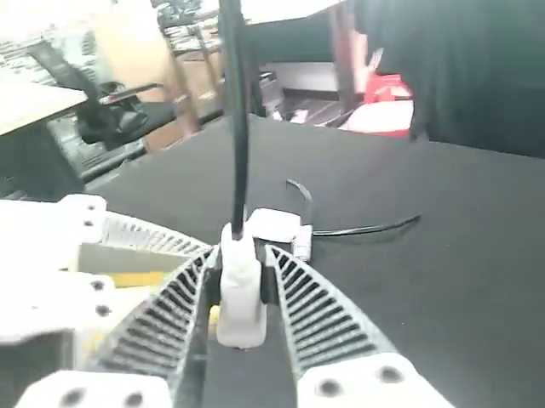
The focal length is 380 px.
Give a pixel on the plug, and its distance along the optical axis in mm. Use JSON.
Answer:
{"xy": [239, 293], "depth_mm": 120}

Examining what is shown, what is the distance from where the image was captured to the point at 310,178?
0.48m

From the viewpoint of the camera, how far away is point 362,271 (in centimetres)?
33.6

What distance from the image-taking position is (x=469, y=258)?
323 mm

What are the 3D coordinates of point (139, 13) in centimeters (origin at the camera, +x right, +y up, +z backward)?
(-78.7, 106.7, -214.9)

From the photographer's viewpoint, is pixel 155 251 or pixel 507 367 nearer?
pixel 155 251

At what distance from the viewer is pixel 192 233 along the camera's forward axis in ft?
1.44

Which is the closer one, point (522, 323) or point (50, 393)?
point (50, 393)

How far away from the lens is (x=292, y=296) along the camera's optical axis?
106 mm

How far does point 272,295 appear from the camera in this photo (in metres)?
0.12

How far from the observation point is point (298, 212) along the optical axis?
42.6 cm

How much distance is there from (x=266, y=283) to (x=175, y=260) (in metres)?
0.06

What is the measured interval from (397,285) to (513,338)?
87 mm

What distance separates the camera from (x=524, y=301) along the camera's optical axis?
0.28 metres

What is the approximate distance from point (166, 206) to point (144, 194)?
2.57 inches

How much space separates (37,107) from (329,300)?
1.31 metres

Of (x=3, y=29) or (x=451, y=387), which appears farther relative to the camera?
(x=3, y=29)

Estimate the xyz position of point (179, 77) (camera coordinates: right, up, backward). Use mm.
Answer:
(-626, 785, -2384)
